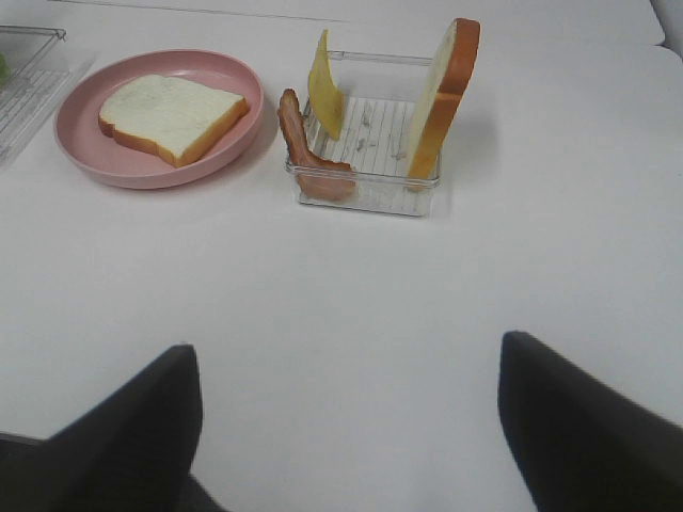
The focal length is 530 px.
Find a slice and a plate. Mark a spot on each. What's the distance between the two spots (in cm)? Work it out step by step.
Slice: pixel (172, 117), depth ≈ 52.9 cm
Plate: pixel (117, 165), depth ≈ 51.4 cm
Offset across the image ≈ 6.8 cm
Depth offset = 52.9 - 51.4 = 1.5 cm
Straight-line distance = √(offset across the image² + depth offset²) = √(6.8² + 1.5²) = 7.0 cm
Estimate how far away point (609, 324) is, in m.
0.405
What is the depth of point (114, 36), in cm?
67.8
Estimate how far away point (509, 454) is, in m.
0.343
